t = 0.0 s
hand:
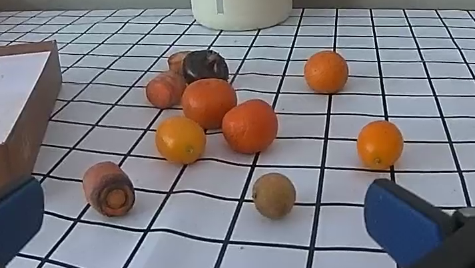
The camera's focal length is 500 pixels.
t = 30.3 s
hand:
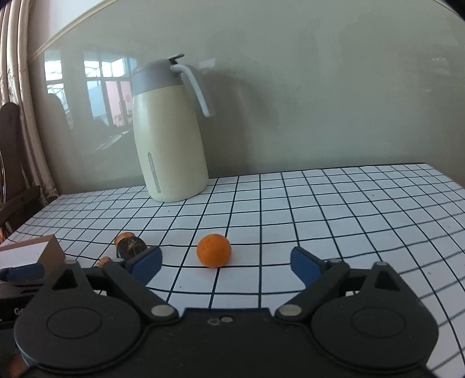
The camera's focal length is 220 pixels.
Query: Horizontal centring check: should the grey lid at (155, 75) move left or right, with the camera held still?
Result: Right.
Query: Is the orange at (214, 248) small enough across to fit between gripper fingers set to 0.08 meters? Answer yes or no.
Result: Yes.
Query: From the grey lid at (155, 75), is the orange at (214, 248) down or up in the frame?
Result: Down.
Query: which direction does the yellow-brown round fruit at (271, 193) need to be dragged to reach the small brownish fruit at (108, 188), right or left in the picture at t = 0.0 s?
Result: Left.
